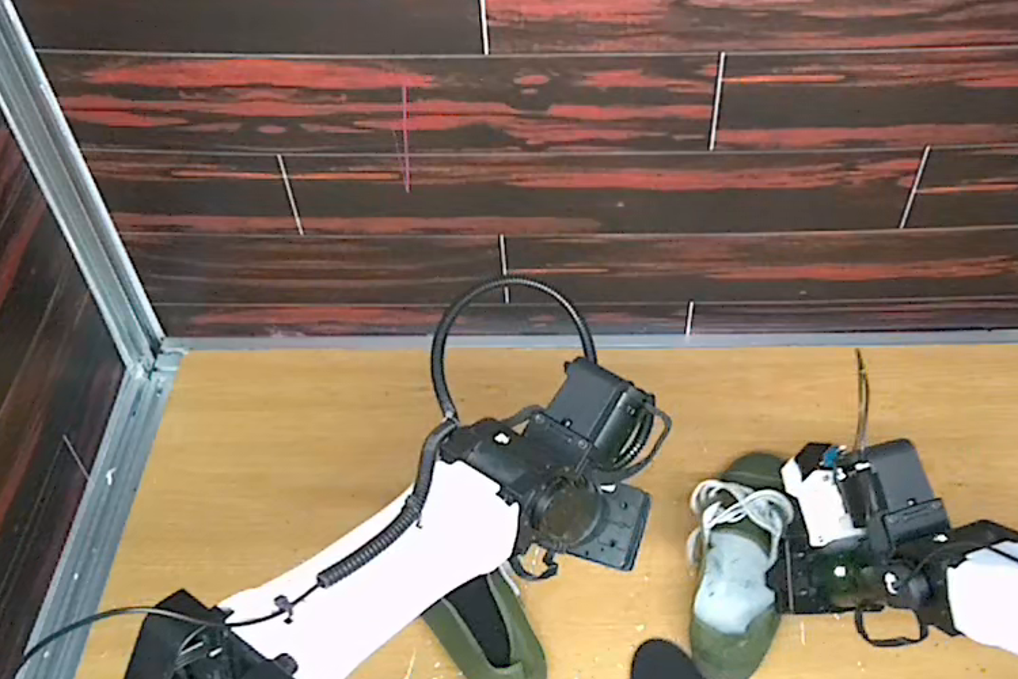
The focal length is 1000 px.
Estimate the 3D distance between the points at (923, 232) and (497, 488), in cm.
73.9
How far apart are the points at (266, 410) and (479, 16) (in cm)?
52.4
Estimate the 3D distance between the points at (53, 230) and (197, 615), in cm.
77.6
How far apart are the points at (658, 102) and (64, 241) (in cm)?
66.6
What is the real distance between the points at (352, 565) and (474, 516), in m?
0.081
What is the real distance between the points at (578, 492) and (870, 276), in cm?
66.0
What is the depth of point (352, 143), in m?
1.025
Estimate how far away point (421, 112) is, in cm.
99.3
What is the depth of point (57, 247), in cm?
109.8
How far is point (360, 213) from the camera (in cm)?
110.4
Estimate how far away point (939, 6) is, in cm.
92.0
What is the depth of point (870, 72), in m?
0.967
